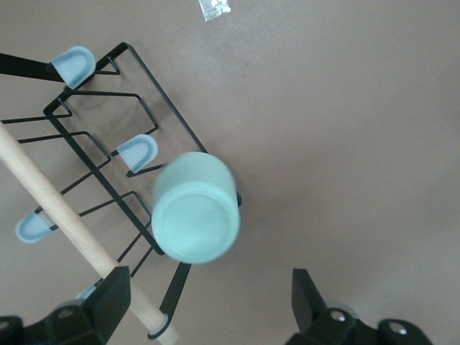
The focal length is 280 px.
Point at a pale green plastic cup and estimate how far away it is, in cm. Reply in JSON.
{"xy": [195, 215], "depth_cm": 20.3}
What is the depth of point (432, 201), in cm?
33.5
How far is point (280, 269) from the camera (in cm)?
36.8
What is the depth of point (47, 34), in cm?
31.2
